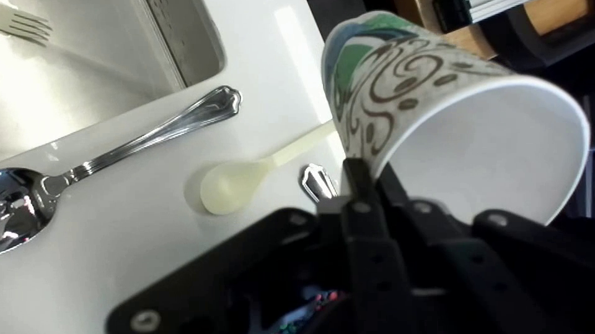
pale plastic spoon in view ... Yes
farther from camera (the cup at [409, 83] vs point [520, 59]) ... Point [520, 59]
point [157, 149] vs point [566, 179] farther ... Point [157, 149]
